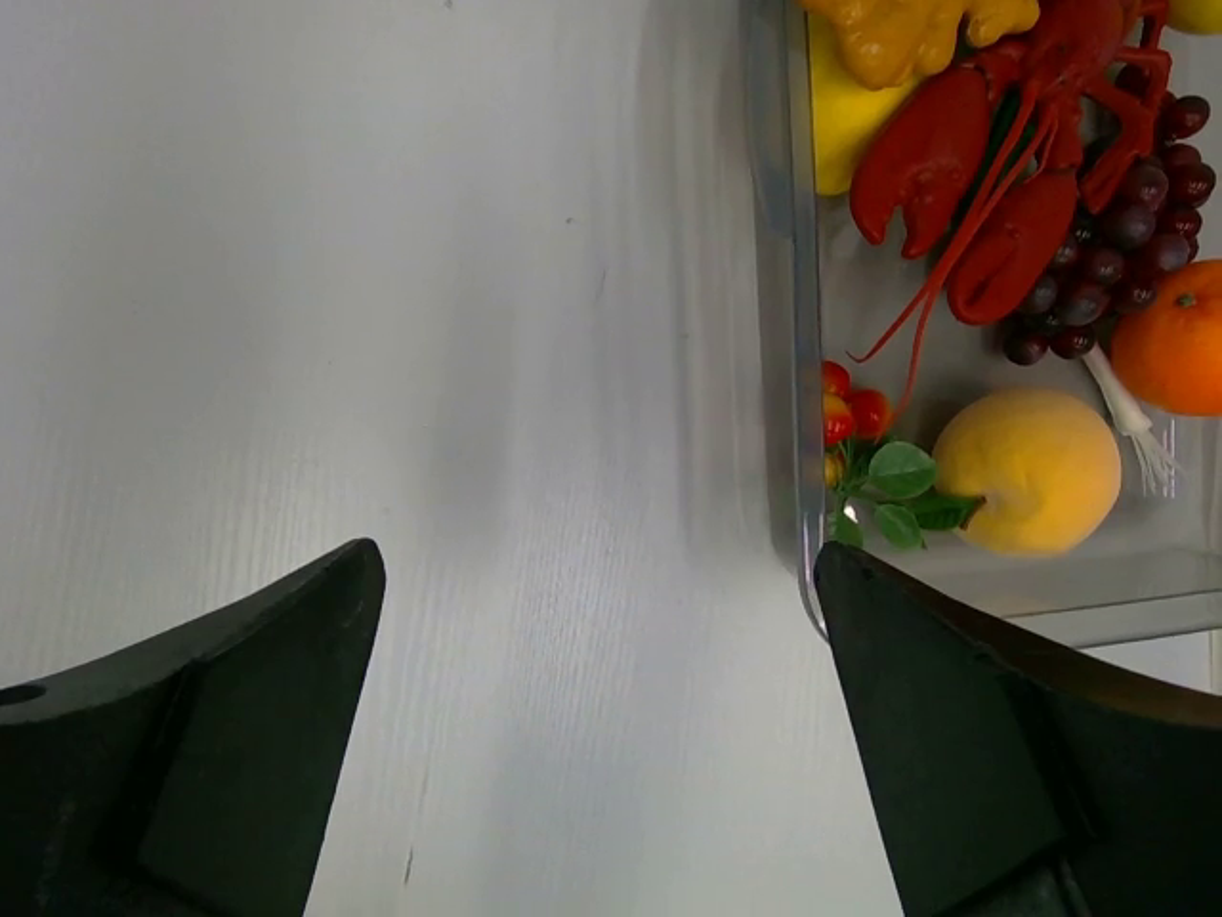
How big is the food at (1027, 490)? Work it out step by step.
Real size ≈ 7.5 cm
Edge pixels: (1027, 388), (1027, 554)
Size in the image = 554 − 388 = 166 px
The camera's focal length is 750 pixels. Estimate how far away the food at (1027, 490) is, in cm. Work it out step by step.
Distance = focal length × real size ÷ size in the image = 750 × 7.5 ÷ 166 = 33.9 cm
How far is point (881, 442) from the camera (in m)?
0.361
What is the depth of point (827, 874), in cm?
37.9
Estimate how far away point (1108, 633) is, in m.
0.313
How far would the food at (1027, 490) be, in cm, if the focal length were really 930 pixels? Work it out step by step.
Distance = focal length × real size ÷ size in the image = 930 × 7.5 ÷ 166 = 42.0 cm
